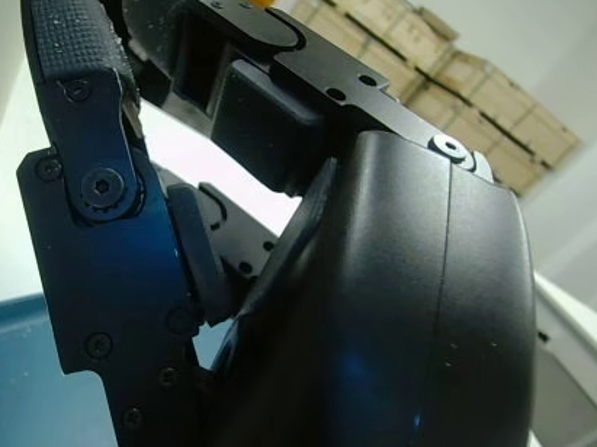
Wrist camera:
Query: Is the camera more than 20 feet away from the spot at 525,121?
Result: No.
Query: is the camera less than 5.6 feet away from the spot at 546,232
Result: No.
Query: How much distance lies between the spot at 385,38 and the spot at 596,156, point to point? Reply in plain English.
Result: It comes to 6.0 feet.
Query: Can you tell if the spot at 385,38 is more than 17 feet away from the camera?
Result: No.
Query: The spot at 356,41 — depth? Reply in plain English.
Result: About 12.0 feet from the camera.
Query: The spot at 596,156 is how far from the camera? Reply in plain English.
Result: It's about 12.2 feet away.
